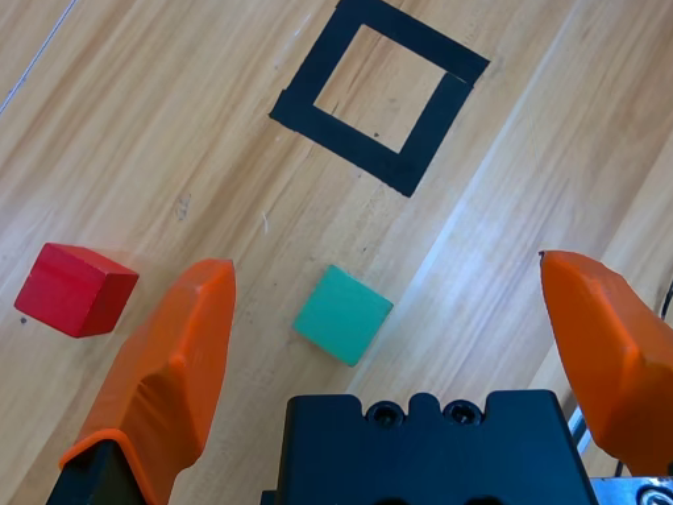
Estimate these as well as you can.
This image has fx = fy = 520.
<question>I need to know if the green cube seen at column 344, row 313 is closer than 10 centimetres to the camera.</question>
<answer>no</answer>
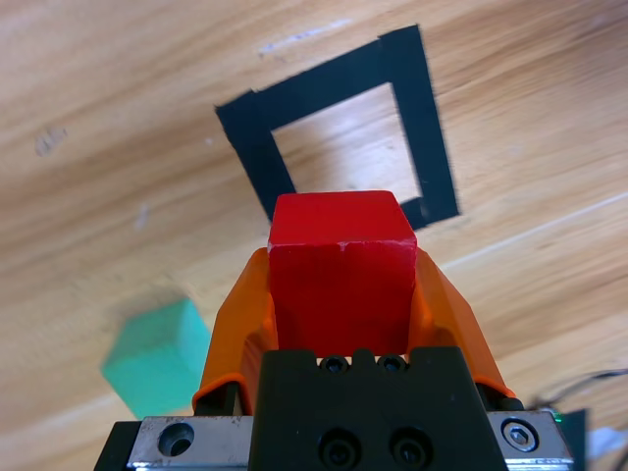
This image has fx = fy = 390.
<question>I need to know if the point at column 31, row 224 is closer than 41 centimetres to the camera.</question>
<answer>yes</answer>
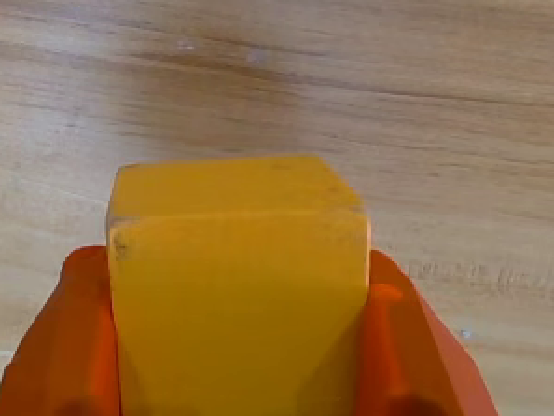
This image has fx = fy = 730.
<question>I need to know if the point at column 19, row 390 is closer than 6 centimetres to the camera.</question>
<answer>no</answer>
